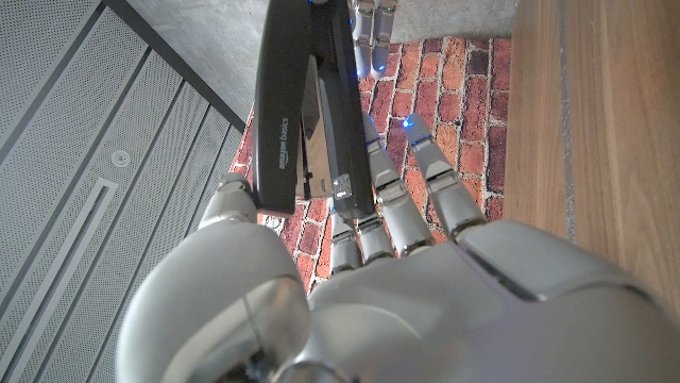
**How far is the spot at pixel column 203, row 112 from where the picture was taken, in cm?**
146.9 centimeters

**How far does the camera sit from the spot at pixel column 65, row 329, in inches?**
39.0 inches

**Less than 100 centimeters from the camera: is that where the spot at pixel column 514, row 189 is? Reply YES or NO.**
YES

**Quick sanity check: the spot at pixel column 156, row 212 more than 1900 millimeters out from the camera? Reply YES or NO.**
NO

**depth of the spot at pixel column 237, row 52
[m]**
1.152 meters

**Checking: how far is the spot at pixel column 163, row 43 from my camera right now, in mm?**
1196 millimeters

